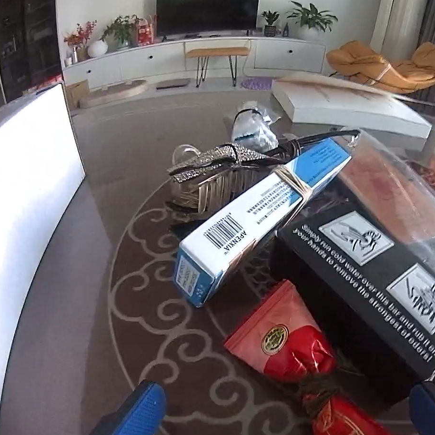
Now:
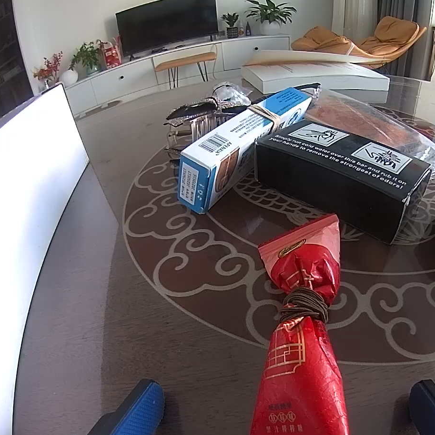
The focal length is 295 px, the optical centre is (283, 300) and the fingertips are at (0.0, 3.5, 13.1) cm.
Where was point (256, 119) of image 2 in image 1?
[282, 192]
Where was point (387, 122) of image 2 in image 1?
[424, 196]
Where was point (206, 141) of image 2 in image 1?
[214, 226]
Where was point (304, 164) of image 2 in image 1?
[327, 288]
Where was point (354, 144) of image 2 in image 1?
[395, 266]
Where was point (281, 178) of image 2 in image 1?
[297, 277]
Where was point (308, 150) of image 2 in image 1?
[336, 267]
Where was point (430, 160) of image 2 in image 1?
out of view
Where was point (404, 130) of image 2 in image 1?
out of view
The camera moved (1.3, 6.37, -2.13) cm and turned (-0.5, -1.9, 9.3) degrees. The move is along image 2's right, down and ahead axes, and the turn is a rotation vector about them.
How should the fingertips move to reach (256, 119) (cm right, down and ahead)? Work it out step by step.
In image 1: (282, 192)
Lens distortion: too large to triangulate
Depth ≈ 17.1 cm
Right of the camera ≈ -1.8 cm
Down from the camera ≈ -12.2 cm
Offset = (right, down, depth) - fingertips = (-1.8, -12.2, 17.1) - (0.0, 3.5, 13.1) = (-1.8, -15.7, 4.0) cm
Between the fingers? no
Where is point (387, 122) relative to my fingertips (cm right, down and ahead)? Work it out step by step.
In image 1: (424, 196)
Lens distortion: too large to triangulate
Depth ≈ 23.6 cm
Right of the camera ≈ 10.1 cm
Down from the camera ≈ -17.3 cm
Offset = (right, down, depth) - fingertips = (10.1, -17.3, 23.6) - (0.0, 3.5, 13.1) = (10.1, -20.8, 10.5) cm
Between the fingers? no
